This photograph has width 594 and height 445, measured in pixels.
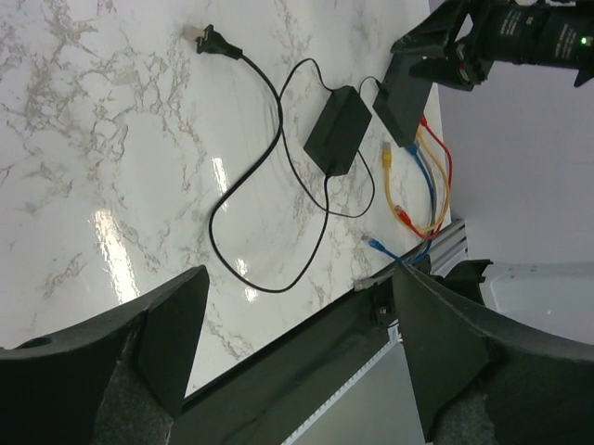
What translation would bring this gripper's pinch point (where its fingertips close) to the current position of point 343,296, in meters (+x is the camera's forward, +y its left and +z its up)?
(0.384, -0.062, -0.087)

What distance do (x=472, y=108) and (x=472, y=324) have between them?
2.628ft

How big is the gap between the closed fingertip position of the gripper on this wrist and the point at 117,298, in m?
0.226

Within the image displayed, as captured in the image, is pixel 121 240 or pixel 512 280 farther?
pixel 512 280

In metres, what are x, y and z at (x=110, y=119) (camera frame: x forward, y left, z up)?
(0.301, 0.160, 0.088)

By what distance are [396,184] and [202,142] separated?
0.376 m

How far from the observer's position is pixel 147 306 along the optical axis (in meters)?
0.096

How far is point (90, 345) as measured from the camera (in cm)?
6.8

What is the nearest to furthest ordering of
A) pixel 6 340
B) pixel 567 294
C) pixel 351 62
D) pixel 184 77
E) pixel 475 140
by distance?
pixel 6 340
pixel 184 77
pixel 567 294
pixel 351 62
pixel 475 140

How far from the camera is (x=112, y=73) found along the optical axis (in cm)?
30.1

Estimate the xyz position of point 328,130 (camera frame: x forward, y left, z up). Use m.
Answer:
(0.452, -0.032, 0.117)

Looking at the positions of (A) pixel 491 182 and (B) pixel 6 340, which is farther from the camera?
(A) pixel 491 182

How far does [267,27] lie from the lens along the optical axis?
1.375 ft

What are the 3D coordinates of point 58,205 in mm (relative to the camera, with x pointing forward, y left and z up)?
(276, 186, 14)

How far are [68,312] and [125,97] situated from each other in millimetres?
182

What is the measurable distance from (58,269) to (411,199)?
22.06 inches

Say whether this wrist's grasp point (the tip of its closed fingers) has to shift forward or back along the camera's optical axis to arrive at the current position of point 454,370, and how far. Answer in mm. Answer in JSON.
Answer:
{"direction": "back", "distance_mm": 63}

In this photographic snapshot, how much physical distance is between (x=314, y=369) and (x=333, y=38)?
45.2cm

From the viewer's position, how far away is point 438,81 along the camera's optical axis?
47.6 centimetres

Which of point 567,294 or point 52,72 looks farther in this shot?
point 567,294

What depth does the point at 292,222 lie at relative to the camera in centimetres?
45.4

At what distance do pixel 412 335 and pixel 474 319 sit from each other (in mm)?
33

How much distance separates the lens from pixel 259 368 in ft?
1.363

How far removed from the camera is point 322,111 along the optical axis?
0.475 metres

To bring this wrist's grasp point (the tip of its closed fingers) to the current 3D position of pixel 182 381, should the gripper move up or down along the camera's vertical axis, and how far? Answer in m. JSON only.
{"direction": "down", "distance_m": 0.031}

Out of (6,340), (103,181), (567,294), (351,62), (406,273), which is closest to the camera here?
(406,273)

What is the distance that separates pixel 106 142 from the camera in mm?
299
